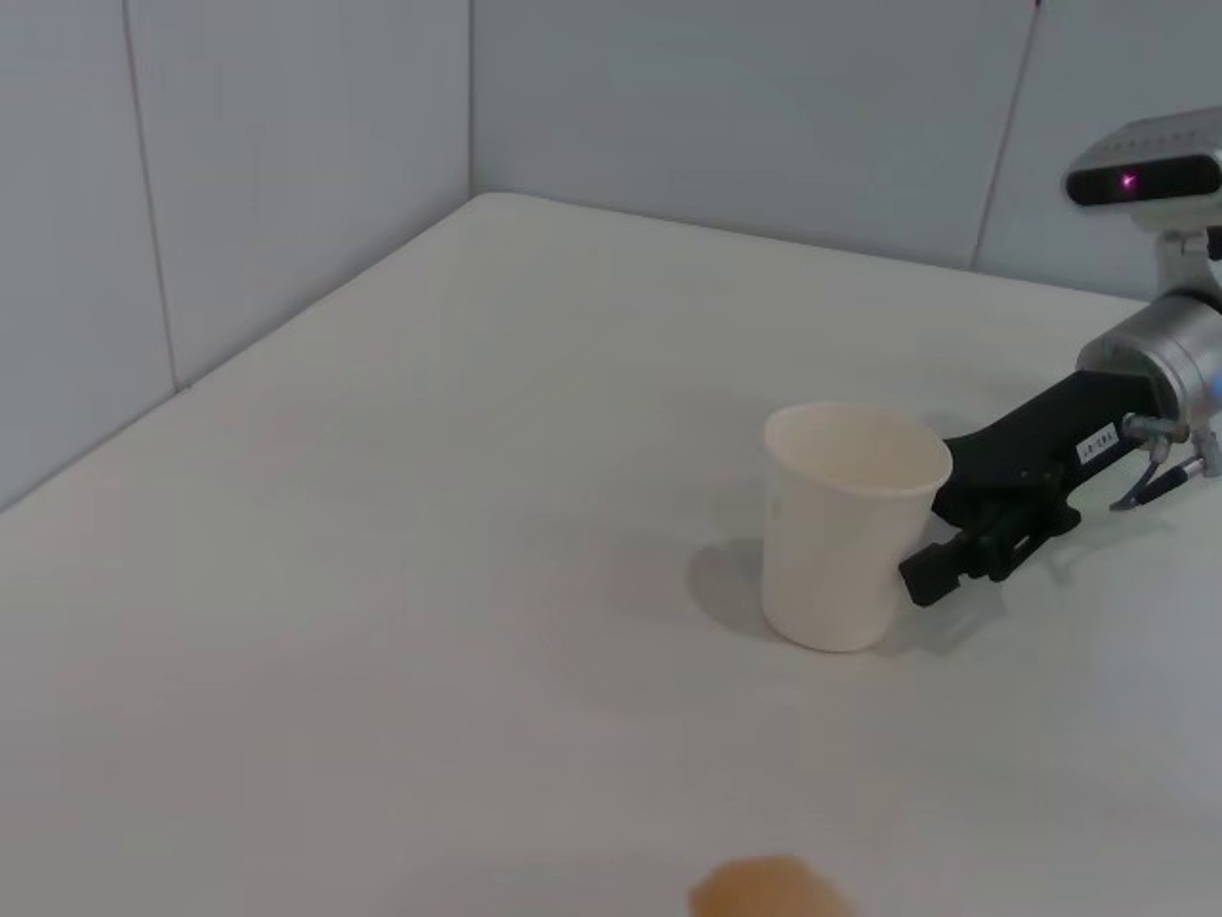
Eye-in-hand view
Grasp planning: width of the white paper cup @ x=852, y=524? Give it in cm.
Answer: 6.1 cm
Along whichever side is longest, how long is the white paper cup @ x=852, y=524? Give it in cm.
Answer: 10.2 cm
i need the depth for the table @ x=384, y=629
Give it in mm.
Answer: 468 mm
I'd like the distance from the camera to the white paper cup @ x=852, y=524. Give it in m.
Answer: 0.437 m
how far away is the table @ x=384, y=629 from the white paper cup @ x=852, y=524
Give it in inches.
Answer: 7.4 in
